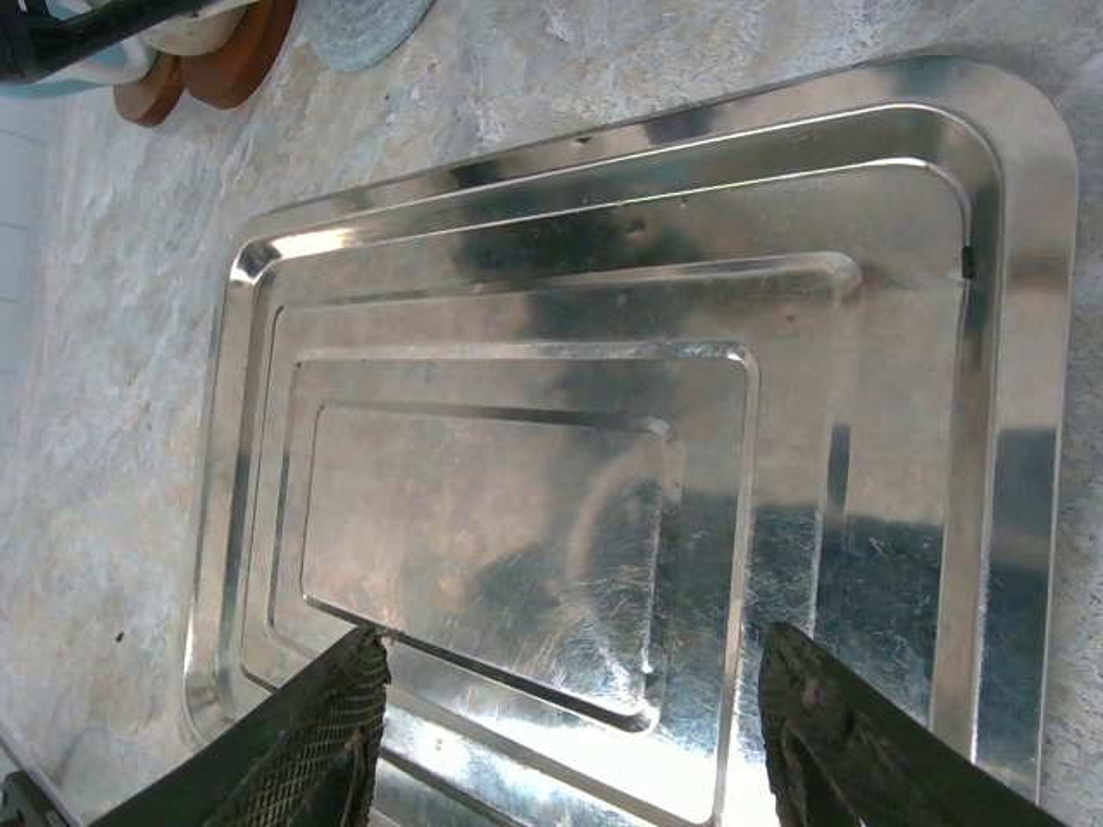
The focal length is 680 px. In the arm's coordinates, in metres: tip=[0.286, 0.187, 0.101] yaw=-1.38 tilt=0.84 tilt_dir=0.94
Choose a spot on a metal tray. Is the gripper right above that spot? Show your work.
Metal tray: at (579, 409)
Going straight down, the gripper lands at: (794, 590)
Error right in the image: about -0.064 m
Error up in the image: about 0.050 m
Image right, in the arm's axes = (cos(yaw), sin(yaw)) = (cos(-1.38), sin(-1.38)) = (0.190, -0.982)
Image up, in the arm's axes = (-sin(yaw), cos(yaw)) = (0.982, 0.190)
Move = error right * image right + error up * image up = -0.064 * (0.190, -0.982) + 0.050 * (0.982, 0.190) = (0.037, 0.072) m
Target = tip + move = (0.286, 0.187) + (0.037, 0.072) = (0.323, 0.259) m
Distance to move = sqrt(0.037^2 + 0.072^2) = 0.081 m
Lined up (within 0.02 m)? 0.081 >= 0.02, so no
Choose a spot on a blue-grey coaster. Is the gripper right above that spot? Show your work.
Blue-grey coaster: at (350, 33)
Going straight down, the gripper lands at: (794, 590)
Error right in the image: about -0.179 m
Error up in the image: about 0.226 m
Image right, in the arm's axes = (cos(yaw), sin(yaw)) = (cos(-1.38), sin(-1.38)) = (0.190, -0.982)
Image up, in the arm's axes = (-sin(yaw), cos(yaw)) = (0.982, 0.190)
Move = error right * image right + error up * image up = -0.179 * (0.190, -0.982) + 0.226 * (0.982, 0.190) = (0.188, 0.219) m
Target = tip + move = (0.286, 0.187) + (0.188, 0.219) = (0.474, 0.406) m
Distance to move = sqrt(0.188^2 + 0.219^2) = 0.289 m
Lined up (within 0.02 m)? 0.289 >= 0.02, so no
